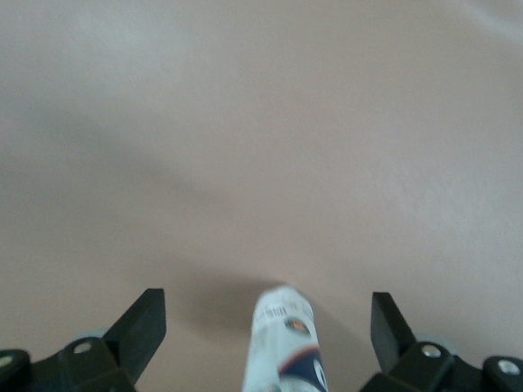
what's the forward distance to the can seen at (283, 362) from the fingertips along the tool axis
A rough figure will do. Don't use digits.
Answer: five inches
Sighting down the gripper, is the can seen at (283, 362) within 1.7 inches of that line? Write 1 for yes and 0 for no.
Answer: 0
